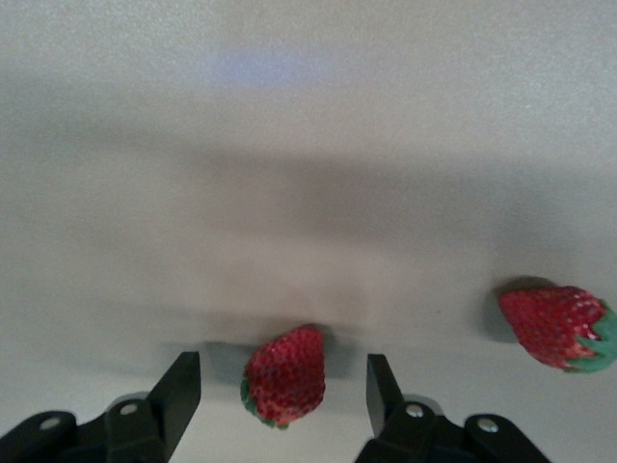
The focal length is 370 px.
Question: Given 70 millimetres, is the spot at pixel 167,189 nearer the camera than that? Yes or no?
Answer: No.

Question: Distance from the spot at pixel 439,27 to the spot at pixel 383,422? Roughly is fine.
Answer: 128 millimetres.

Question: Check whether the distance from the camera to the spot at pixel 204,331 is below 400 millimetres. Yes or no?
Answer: Yes.

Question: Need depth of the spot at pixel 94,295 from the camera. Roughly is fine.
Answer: 148 millimetres.

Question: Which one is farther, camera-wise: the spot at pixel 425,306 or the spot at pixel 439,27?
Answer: The spot at pixel 425,306.

